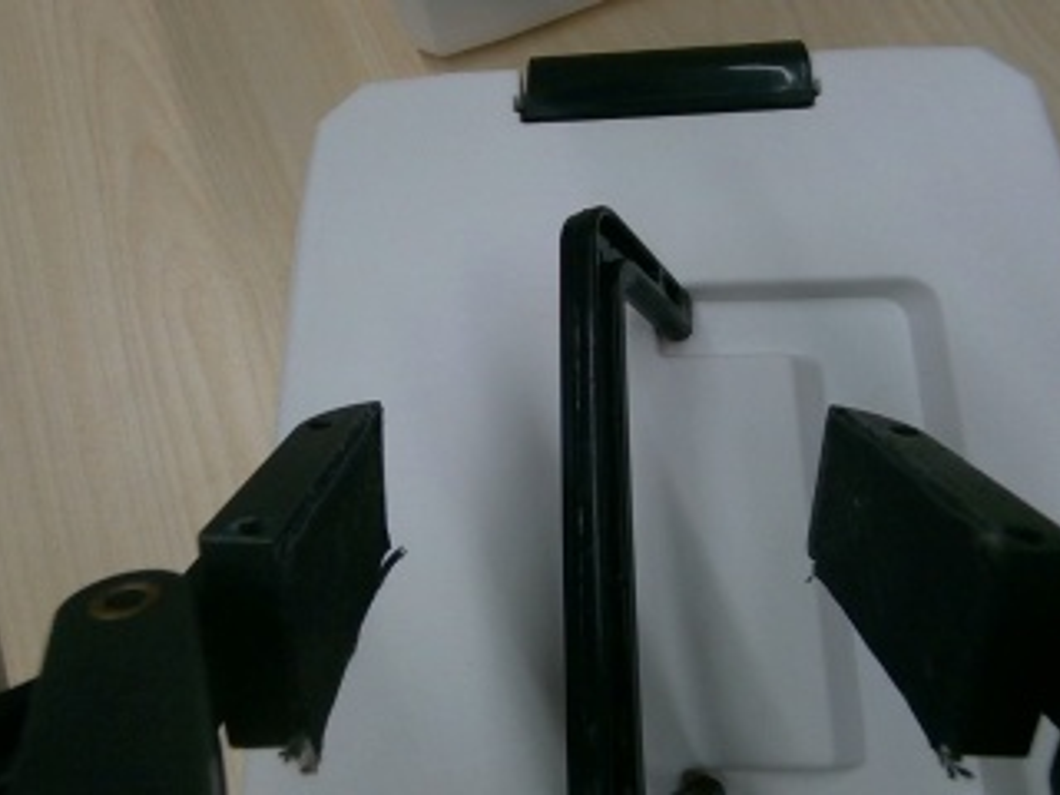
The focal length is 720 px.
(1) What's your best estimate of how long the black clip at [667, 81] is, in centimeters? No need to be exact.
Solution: 7 cm
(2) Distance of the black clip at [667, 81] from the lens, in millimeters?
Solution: 170 mm
